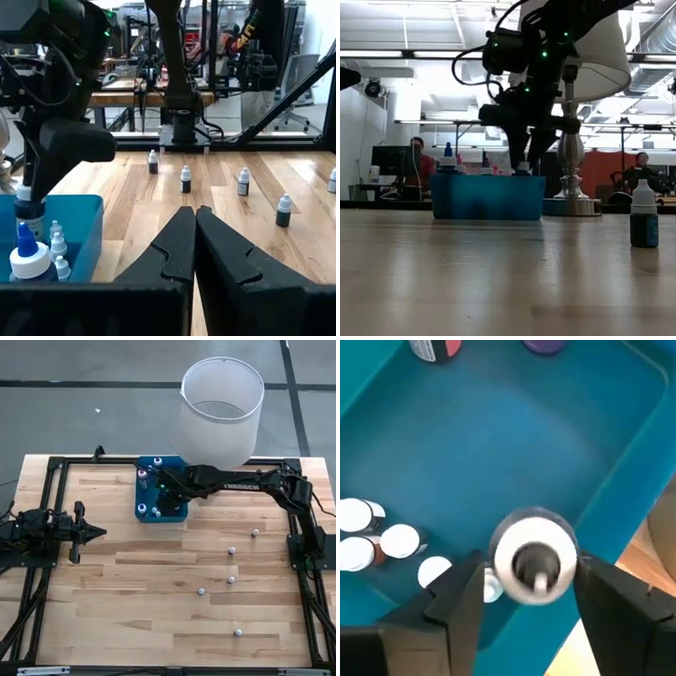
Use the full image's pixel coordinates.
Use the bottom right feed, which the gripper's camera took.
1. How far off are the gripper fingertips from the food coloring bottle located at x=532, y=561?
17mm.
